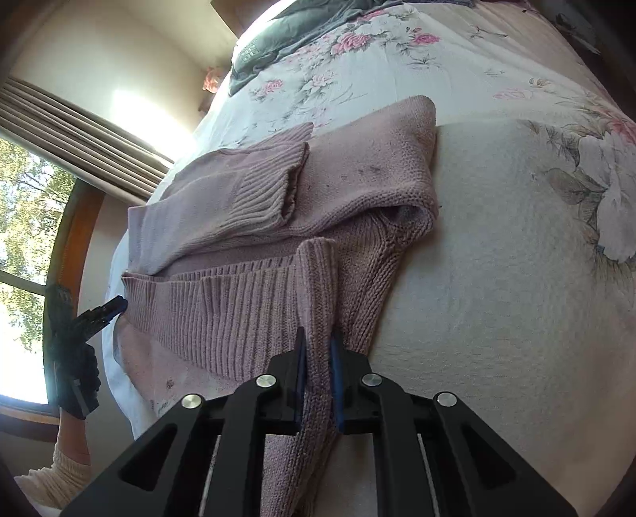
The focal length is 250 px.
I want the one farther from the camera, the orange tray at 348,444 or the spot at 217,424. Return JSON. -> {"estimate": null}
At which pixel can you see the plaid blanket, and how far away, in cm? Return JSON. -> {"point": null, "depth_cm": null}
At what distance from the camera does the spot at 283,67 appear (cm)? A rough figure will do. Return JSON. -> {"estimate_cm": 66}
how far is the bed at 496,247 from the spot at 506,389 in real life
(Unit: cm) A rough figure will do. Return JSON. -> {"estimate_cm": 7}
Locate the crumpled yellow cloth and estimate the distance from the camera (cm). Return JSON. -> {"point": null, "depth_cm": null}
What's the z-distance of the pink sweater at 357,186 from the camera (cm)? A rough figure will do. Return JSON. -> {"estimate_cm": 14}
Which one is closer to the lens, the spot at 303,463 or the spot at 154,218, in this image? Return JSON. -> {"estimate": "spot at 303,463"}
